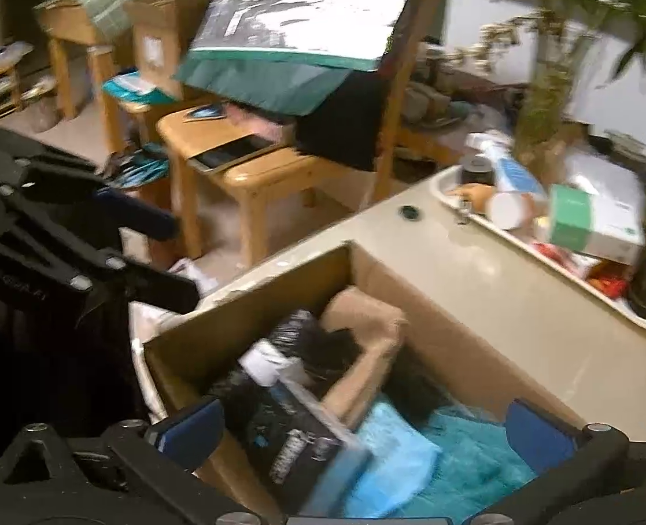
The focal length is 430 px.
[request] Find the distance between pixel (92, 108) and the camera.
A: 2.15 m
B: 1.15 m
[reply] A
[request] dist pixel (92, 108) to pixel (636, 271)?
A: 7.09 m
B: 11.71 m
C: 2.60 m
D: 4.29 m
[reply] C
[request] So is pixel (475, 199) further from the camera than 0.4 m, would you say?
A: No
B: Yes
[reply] B
